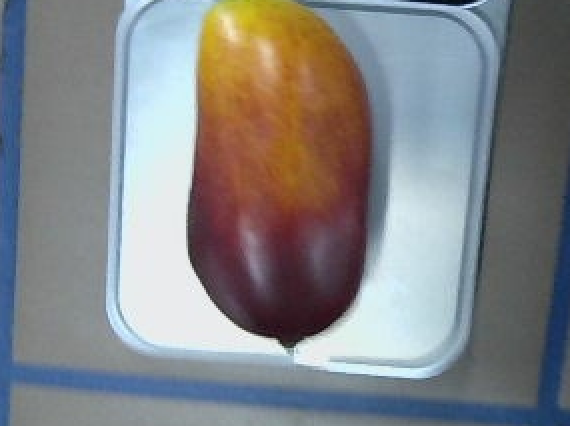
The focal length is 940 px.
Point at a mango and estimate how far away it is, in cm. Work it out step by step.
Position in the image: (279, 197)
Edge pixels: (270, 337), (292, 0)
Apparent size = √((292 − 270)² + (337 − 0)²) = 338 px
Actual size ≈ 11.3 cm
Depth = focal length × actual size ÷ apparent size = 940 × 11.3 ÷ 338 = 31.4 cm
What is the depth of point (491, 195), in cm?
40.0
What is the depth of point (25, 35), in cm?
38.4
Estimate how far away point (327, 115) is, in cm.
30.7
